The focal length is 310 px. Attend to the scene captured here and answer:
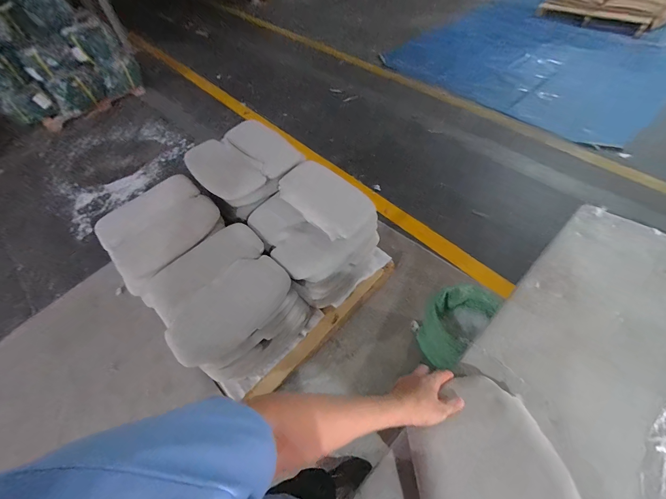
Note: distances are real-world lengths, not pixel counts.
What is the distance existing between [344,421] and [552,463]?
0.37 m

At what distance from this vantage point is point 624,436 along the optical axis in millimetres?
562

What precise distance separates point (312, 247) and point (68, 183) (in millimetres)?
2164

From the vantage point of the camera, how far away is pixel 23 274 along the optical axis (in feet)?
6.01

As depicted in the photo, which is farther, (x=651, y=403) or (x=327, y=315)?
(x=327, y=315)

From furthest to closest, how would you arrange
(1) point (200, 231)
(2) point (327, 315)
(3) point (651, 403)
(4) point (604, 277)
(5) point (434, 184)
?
(5) point (434, 184)
(2) point (327, 315)
(1) point (200, 231)
(4) point (604, 277)
(3) point (651, 403)

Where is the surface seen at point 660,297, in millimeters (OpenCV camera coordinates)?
(748, 109, 706)

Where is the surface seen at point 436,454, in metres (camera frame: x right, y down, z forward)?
(0.173, 0.344, 0.517)

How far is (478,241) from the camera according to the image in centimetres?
206.7

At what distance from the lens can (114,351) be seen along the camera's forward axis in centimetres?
160.0

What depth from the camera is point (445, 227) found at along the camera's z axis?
2195 mm

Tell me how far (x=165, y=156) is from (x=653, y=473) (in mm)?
2925

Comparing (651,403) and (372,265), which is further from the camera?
(372,265)

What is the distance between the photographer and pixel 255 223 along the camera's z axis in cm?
134.4

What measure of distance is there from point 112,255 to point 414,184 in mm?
1896

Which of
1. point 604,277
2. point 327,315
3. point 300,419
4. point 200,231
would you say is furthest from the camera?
point 327,315

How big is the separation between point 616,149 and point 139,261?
297.6cm

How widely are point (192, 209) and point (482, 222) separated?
175.9 centimetres

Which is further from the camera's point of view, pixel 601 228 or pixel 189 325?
pixel 189 325

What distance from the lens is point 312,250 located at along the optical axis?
1194 mm

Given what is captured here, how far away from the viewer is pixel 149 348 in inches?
63.56

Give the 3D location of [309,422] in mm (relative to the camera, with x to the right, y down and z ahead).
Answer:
(-32, 228, 407)

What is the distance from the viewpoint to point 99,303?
157.6cm
